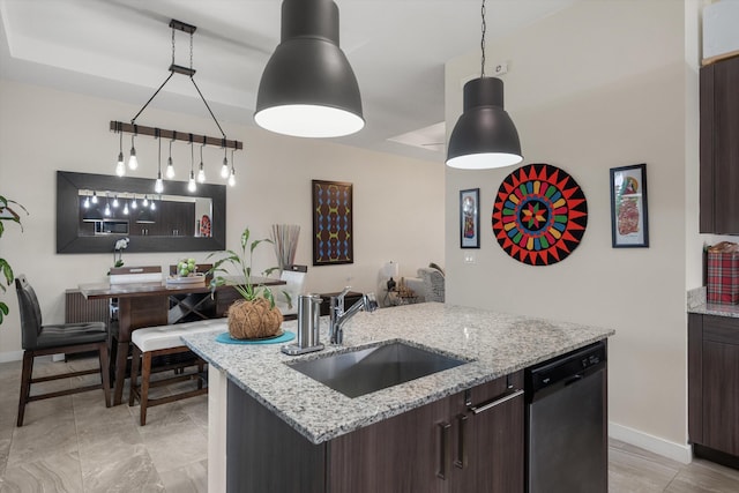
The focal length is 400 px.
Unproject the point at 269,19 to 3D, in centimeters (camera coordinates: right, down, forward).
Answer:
(-78, -178, 316)

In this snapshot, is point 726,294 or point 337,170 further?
point 337,170

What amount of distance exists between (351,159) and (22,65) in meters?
4.12

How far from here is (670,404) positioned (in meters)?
2.40

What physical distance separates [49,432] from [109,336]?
0.91 meters

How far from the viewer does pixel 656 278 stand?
7.97 feet

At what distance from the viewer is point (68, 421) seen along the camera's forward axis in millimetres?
2760

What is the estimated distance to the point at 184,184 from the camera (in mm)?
4930

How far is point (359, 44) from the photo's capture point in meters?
3.43

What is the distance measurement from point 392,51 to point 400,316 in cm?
248

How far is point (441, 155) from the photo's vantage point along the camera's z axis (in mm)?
7727

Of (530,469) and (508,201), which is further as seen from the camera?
(508,201)

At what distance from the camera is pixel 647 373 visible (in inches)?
98.0

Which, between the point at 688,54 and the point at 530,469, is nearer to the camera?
the point at 530,469

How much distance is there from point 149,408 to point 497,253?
2.94m

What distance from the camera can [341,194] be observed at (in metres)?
6.45

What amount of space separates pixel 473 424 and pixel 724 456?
2.07 metres

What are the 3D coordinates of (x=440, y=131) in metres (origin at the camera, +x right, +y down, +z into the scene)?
(1.15, -1.86, 6.50)

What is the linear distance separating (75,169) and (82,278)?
3.86ft

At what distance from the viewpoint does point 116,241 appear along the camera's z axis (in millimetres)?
4504

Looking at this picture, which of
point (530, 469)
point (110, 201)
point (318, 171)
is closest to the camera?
point (530, 469)

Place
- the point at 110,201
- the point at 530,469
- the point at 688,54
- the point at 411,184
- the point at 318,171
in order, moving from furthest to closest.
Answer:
1. the point at 411,184
2. the point at 318,171
3. the point at 110,201
4. the point at 688,54
5. the point at 530,469

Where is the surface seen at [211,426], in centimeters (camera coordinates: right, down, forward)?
(-59, 67, 150)
